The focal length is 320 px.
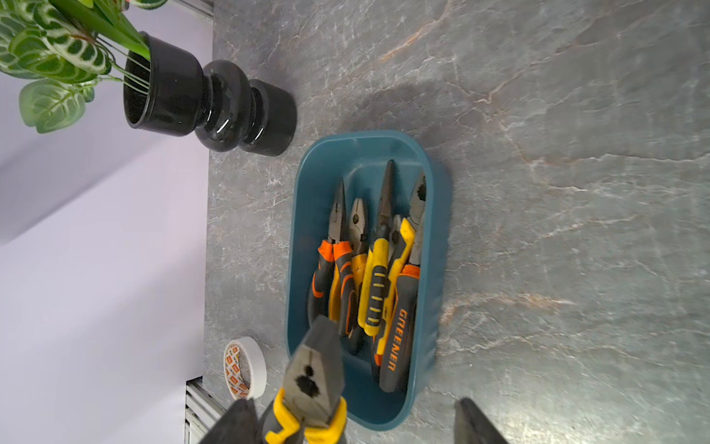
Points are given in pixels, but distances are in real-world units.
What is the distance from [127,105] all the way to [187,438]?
24.89 inches

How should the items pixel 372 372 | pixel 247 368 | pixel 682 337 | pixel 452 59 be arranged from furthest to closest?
1. pixel 247 368
2. pixel 372 372
3. pixel 452 59
4. pixel 682 337

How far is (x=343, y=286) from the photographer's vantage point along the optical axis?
33.8 centimetres

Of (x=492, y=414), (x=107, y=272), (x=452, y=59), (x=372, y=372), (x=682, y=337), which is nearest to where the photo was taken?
(x=682, y=337)

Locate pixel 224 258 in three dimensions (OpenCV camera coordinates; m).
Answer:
(-0.235, 0.061, 0.575)

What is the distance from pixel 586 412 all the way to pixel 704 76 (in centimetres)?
22.1

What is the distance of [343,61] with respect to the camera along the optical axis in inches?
15.68

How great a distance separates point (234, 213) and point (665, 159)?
0.53 meters

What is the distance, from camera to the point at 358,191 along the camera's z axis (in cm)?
36.6

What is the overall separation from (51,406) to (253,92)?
1.914 ft

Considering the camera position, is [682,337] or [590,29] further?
[590,29]

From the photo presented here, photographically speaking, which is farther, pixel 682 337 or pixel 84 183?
pixel 84 183

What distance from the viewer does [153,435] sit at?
0.62 m

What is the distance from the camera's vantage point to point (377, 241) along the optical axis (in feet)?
1.03

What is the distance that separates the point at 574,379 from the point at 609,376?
0.072 ft

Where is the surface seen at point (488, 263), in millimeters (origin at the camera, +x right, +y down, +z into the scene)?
(117, 34, 283)

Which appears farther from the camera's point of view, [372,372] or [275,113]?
[275,113]

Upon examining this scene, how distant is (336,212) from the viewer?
35.8cm

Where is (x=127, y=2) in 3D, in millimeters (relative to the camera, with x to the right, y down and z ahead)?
(-201, -180, 289)

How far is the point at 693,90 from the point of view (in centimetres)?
20.9

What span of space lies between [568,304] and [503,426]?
0.11 m

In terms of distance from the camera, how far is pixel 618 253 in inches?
8.98

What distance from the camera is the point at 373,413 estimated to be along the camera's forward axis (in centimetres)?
29.3
